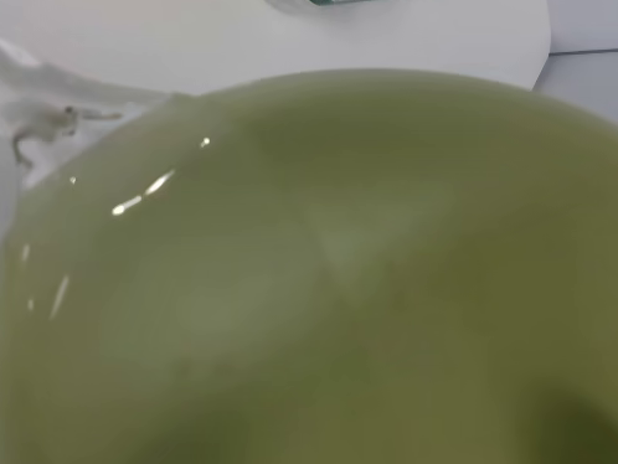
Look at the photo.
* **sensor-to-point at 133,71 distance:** 0.319 metres.
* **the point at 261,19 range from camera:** 0.396 metres.
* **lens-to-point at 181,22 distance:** 0.343 metres.
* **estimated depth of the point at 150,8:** 0.326 metres.
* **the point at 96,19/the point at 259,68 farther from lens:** The point at 259,68.
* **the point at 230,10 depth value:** 0.373 metres.
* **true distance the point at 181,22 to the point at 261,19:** 0.064 metres.
